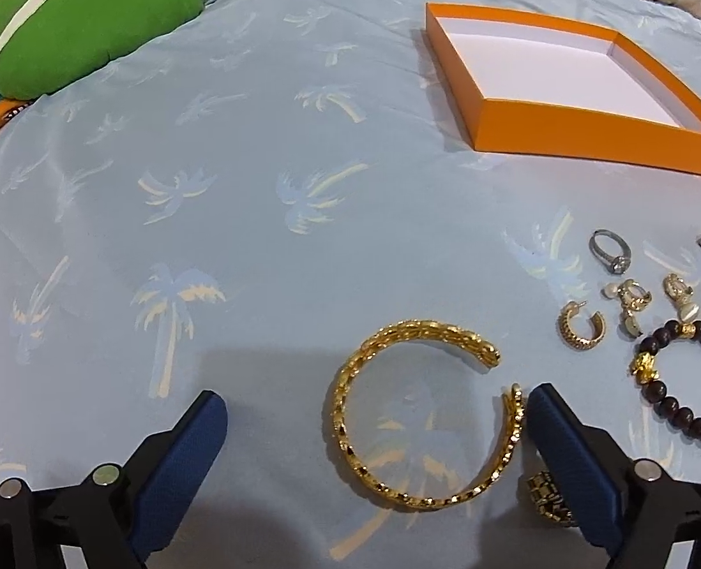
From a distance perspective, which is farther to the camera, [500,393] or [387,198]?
[387,198]

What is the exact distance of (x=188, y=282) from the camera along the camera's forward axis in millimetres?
148

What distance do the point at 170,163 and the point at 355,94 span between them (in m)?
0.121

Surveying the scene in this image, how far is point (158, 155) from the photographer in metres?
0.206

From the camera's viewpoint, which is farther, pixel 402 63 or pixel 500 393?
pixel 402 63

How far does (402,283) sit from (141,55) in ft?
1.336

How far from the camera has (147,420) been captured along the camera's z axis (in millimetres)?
115

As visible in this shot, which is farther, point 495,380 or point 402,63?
point 402,63

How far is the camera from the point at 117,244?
6.48 inches

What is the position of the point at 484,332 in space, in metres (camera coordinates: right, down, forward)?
(0.045, 0.017, 0.127)

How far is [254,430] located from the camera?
113mm

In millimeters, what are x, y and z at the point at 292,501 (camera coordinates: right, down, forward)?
(-18, 62, 100)

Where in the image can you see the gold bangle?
(418, 417)

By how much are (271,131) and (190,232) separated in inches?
3.22

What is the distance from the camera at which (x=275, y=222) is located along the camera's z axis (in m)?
0.164

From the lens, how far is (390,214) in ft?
0.535

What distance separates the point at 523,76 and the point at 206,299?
0.869 ft

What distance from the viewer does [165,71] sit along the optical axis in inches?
11.54
